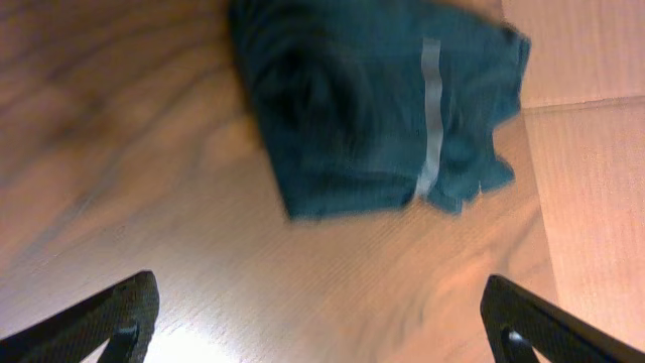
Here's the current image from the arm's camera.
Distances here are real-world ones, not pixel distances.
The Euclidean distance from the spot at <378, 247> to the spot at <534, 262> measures 22 centimeters.
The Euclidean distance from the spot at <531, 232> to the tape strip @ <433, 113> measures 19 centimeters.
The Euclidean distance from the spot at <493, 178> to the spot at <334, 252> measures 17 centimeters.
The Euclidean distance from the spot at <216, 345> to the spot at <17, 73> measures 15 centimeters.
